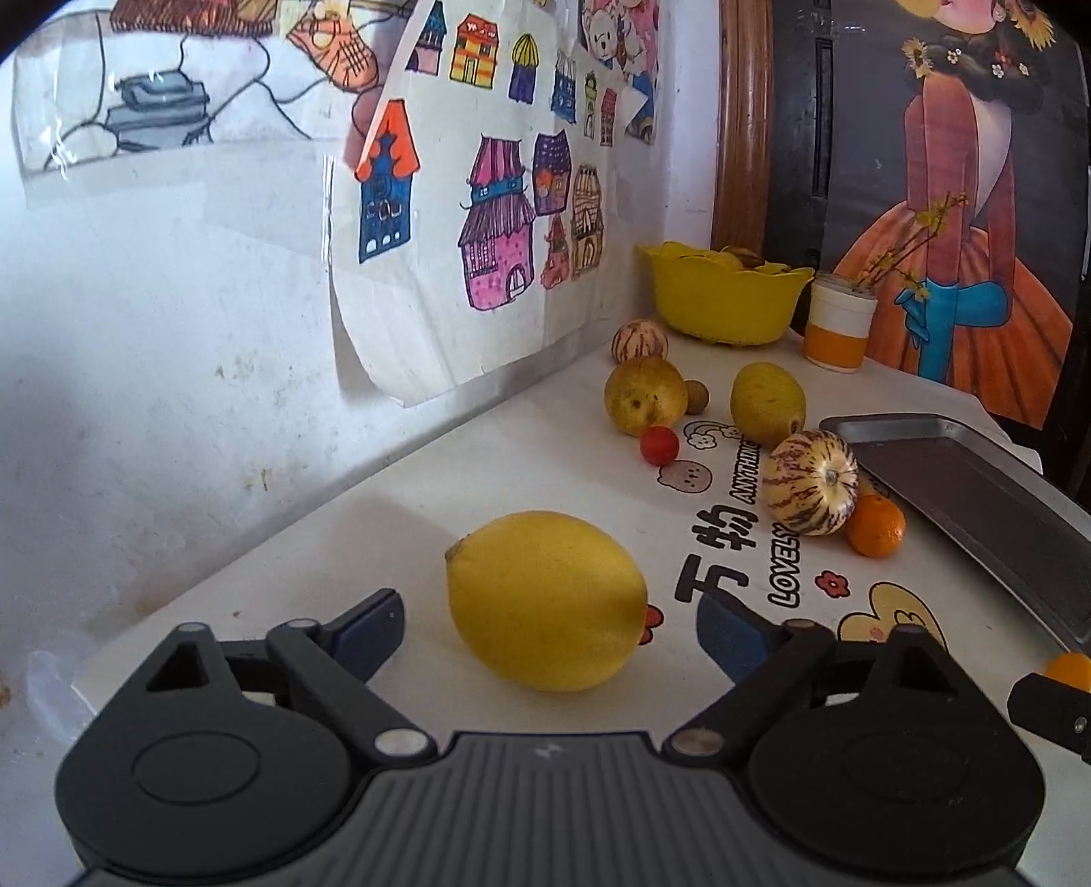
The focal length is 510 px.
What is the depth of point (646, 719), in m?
0.146
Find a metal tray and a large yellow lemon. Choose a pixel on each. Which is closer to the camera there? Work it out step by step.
Metal tray: pixel (945, 454), depth ≈ 32.4 cm
Large yellow lemon: pixel (547, 598), depth ≈ 12.9 cm
Depths: 12.9 < 32.4
Closer to the camera: large yellow lemon
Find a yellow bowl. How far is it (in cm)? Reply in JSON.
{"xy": [710, 300], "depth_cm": 49.1}
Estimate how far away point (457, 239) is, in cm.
25.5
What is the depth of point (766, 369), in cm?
31.3
